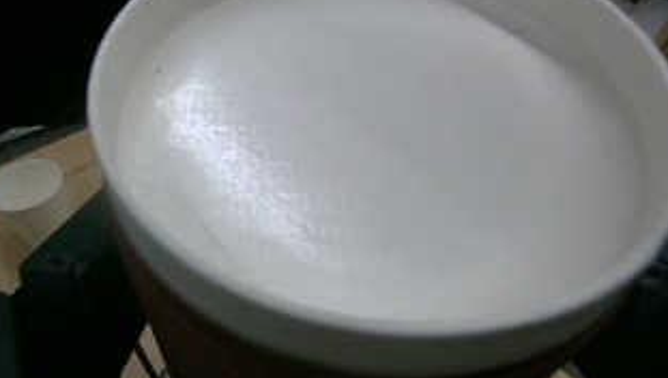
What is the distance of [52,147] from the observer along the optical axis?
63.1 centimetres

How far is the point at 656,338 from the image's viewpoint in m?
0.07

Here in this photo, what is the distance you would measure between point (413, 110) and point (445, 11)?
0.03 meters

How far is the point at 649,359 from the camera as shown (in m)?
0.07

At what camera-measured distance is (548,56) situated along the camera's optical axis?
0.09m

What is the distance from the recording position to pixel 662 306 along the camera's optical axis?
0.07 m

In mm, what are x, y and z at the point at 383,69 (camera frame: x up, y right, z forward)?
(21, 9, 82)

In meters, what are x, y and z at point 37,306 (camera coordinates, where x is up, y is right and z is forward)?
(-0.017, -0.043, 0.064)

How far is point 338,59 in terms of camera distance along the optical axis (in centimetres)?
8.2

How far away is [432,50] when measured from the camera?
8.6 centimetres

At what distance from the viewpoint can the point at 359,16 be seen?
0.09 metres

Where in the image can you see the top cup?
[381, 134]
